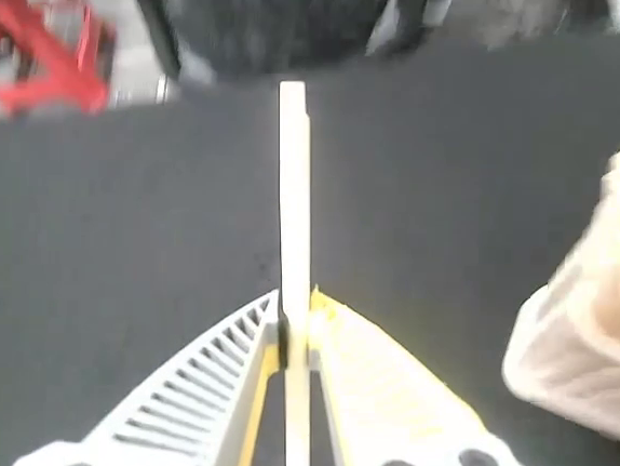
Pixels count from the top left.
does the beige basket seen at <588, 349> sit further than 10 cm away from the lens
yes
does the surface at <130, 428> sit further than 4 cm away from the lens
yes
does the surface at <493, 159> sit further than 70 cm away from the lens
no
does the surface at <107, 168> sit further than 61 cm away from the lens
no
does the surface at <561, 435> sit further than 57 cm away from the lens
no
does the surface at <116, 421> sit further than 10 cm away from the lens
no
